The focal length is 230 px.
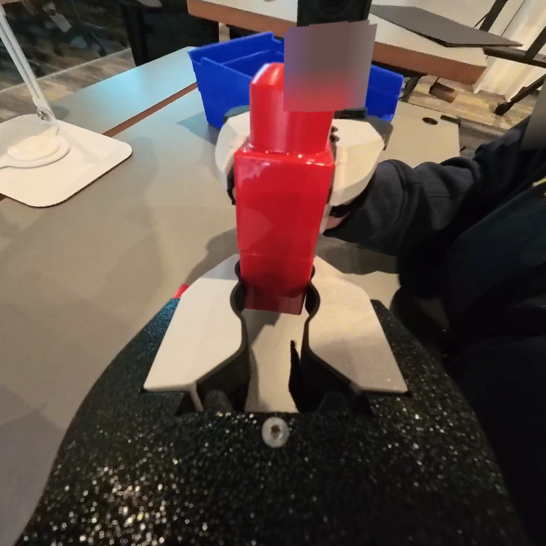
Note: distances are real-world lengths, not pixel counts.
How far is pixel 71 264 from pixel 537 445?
15.84 inches

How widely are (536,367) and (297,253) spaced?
16.4 centimetres

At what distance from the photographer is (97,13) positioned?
88.41 inches

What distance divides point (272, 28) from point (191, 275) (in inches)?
27.27

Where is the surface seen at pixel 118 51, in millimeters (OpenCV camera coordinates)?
(-1616, -2316, 2399)

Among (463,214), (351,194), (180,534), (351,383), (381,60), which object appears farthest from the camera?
(381,60)

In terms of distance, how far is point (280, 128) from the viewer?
0.065 m

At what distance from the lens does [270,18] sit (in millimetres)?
561

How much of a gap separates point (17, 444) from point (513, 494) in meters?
0.332

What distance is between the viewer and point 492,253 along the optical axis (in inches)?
7.17

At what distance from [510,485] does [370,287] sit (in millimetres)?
175

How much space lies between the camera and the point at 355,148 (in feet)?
0.292

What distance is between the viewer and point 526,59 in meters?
1.807

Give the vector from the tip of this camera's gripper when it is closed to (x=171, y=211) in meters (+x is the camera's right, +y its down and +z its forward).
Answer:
(-0.138, -0.073, 0.164)

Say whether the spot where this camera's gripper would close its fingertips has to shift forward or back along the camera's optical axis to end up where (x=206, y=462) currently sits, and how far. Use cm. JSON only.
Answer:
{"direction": "back", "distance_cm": 9.9}

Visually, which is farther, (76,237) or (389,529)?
(76,237)

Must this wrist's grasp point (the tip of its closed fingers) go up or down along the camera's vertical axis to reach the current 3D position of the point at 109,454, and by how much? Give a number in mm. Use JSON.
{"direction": "down", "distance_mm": 48}

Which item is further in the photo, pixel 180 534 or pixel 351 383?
pixel 351 383

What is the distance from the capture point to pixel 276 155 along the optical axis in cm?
6.9

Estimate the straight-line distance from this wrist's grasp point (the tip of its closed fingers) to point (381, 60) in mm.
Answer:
681

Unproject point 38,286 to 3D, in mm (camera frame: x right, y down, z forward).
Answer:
(-241, 14, 235)

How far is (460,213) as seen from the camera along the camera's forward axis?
0.836 feet

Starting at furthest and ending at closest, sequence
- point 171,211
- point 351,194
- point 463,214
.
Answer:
1. point 171,211
2. point 463,214
3. point 351,194

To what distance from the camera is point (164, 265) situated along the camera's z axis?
26.3 centimetres

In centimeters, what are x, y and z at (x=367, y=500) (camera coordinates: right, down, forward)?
(1.7, 4.1, 4.1)

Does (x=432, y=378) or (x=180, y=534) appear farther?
(x=432, y=378)

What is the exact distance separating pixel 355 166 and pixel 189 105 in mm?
538
